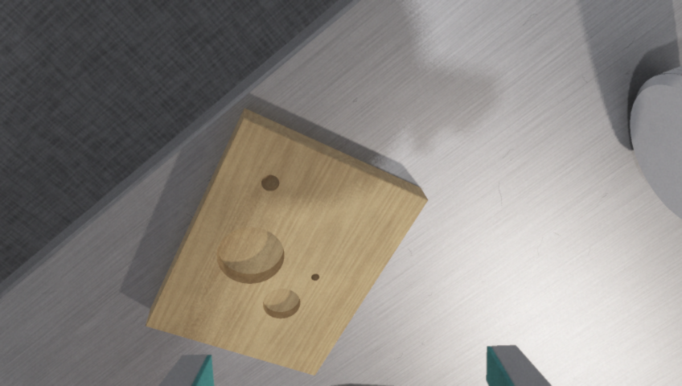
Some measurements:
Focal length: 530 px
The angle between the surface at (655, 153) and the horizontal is 90°.
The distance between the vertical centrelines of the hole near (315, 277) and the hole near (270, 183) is 6.5 cm.
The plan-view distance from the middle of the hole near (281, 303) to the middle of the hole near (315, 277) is 2.6 cm.
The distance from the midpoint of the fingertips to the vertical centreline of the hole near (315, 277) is 6.9 cm.
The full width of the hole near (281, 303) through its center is 2.2 cm.
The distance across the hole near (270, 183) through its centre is 0.9 cm.
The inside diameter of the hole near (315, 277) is 0.5 cm.
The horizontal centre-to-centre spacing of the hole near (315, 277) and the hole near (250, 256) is 3.9 cm.
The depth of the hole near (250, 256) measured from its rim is 1.0 cm.
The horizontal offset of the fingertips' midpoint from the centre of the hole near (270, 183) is 2.2 cm.
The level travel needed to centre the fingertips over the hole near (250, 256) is 6.2 cm.
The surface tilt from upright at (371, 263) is 90°.
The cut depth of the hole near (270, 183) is 0.5 cm.
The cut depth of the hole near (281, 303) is 0.6 cm.
